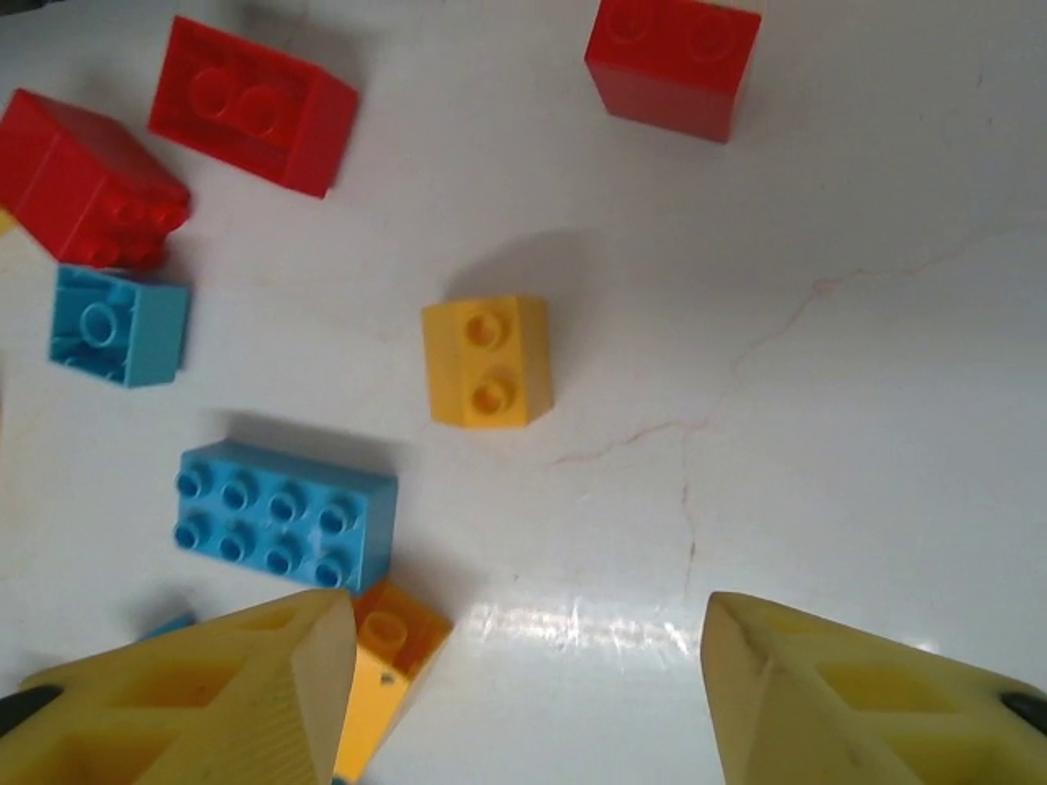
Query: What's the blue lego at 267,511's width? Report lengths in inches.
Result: Just about 1.3 inches.
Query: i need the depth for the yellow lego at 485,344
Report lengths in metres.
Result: 0.151 metres or so.
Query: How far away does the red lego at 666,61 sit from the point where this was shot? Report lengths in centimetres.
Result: Its depth is about 12.6 centimetres.
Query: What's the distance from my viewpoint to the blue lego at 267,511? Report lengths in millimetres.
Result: Looks like 182 millimetres.
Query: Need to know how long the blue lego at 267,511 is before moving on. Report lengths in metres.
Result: close to 0.065 metres
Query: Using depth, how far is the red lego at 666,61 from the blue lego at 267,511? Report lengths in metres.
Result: Estimated: 0.152 metres.
